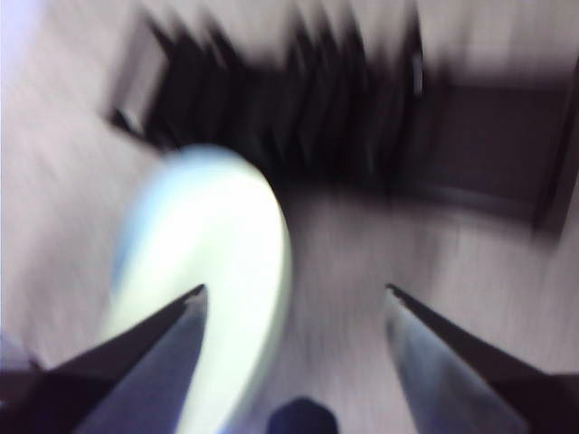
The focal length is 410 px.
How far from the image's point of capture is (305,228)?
37.0 cm

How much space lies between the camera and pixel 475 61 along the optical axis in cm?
33.5

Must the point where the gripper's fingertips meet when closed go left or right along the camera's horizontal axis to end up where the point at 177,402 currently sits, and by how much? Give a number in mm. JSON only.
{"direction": "left", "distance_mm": 31}

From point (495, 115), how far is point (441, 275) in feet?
0.42

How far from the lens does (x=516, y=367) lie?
0.08m

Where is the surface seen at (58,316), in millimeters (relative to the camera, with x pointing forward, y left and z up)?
(497, 289, -123)

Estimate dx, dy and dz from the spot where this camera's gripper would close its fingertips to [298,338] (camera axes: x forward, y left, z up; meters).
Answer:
(0.211, -0.001, -0.078)

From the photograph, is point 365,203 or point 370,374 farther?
point 365,203

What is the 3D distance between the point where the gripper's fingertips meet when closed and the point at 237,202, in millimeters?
201

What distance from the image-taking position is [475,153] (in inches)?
12.21

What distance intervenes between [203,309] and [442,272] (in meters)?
0.23

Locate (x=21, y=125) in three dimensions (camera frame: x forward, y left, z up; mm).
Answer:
(669, 450, 148)

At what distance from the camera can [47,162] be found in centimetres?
60.1

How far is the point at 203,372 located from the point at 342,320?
116mm

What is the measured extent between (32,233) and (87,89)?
22.2 centimetres

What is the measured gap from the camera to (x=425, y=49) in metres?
0.36

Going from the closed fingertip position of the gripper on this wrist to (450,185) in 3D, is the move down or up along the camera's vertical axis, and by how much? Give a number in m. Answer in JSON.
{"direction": "up", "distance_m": 0.049}

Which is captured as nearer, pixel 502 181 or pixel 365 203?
pixel 502 181

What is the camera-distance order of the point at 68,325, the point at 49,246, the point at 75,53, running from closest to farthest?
the point at 68,325 < the point at 49,246 < the point at 75,53

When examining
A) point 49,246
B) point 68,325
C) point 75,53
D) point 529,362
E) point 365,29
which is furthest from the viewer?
point 75,53

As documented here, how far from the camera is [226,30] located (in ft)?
1.62

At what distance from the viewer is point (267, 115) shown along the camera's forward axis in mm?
320

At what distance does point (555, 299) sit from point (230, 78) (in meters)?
0.35

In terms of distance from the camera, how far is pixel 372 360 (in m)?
0.31

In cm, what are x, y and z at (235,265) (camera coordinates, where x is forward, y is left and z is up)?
(30.3, 4.5, -3.7)

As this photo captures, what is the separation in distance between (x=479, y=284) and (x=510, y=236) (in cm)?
4.0

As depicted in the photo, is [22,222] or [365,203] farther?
[22,222]
